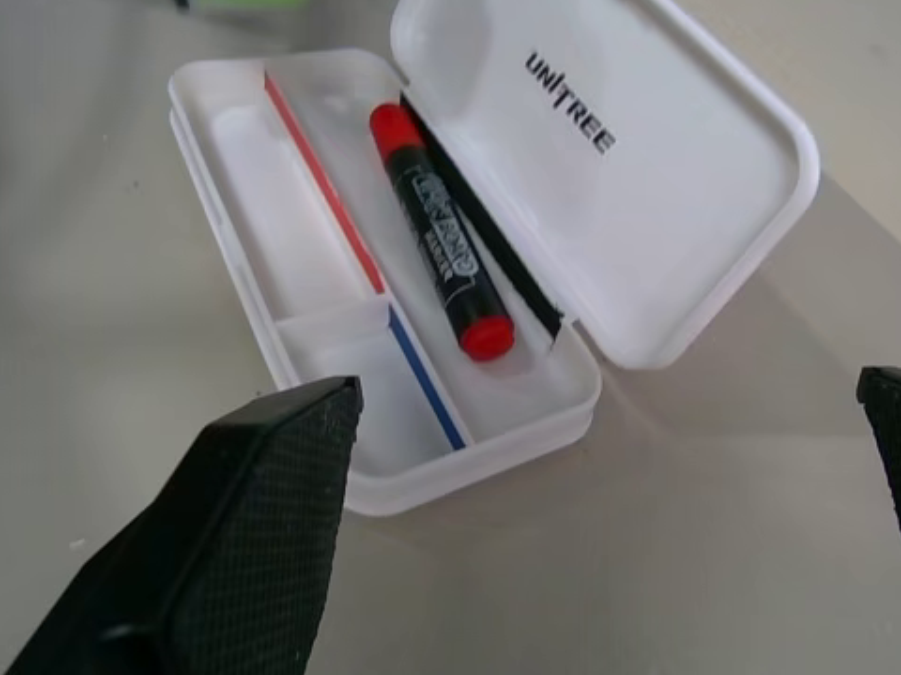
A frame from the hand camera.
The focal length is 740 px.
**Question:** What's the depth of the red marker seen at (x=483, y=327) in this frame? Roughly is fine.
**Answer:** approx. 23cm

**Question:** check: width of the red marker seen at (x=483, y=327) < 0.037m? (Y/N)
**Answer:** Y

